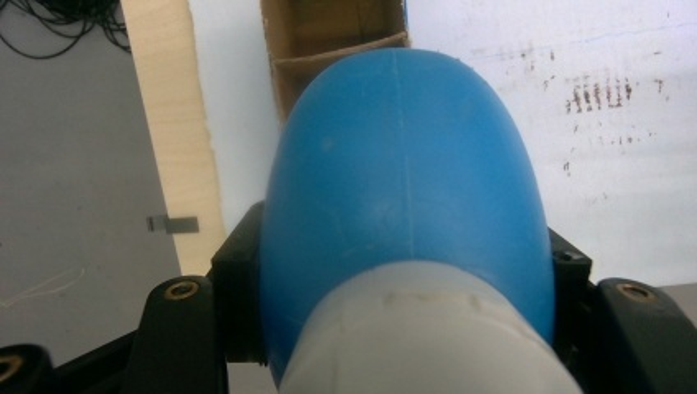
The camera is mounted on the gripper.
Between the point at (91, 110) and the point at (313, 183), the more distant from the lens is the point at (91, 110).
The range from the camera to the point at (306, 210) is 2.9 inches.
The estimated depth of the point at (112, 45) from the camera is 42.7 inches.
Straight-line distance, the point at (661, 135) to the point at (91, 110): 54.6 inches.
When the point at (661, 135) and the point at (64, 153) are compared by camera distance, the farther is the point at (64, 153).
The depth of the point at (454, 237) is 2.7 inches.
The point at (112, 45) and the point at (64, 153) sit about 15.2 inches from each other.
